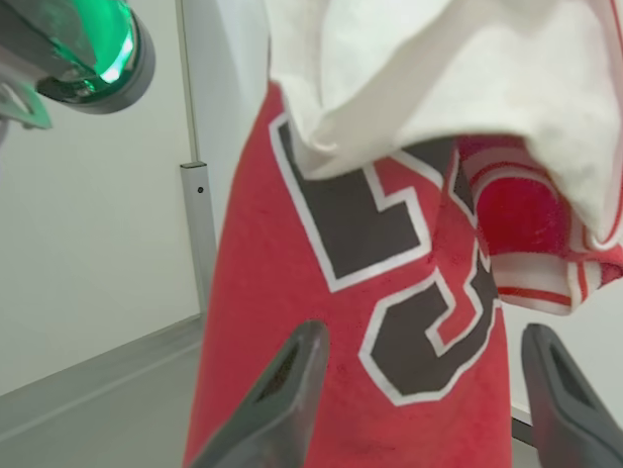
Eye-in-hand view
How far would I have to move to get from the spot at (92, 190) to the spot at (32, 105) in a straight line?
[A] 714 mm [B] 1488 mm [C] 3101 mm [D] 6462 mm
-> A
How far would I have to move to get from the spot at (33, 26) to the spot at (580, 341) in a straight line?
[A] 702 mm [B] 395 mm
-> A
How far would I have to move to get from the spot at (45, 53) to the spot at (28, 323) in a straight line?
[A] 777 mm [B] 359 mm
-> A
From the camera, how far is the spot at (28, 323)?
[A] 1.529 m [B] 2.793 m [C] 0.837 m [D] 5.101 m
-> C
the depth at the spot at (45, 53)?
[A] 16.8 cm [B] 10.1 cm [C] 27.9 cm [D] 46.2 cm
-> A
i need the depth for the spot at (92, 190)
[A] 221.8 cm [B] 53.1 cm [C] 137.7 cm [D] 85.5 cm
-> D
